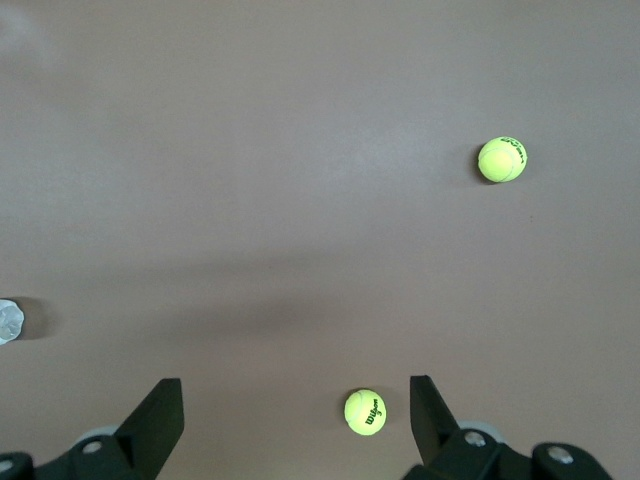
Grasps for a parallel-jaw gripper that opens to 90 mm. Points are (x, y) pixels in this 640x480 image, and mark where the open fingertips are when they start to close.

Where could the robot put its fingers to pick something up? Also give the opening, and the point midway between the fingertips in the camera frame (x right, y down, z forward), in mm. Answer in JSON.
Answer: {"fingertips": [[339, 413], [390, 406]], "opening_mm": 85, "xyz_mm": [70, 276, 631]}

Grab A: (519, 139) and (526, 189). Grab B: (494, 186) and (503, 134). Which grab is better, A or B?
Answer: B

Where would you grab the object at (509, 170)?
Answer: [[496, 131], [502, 188]]

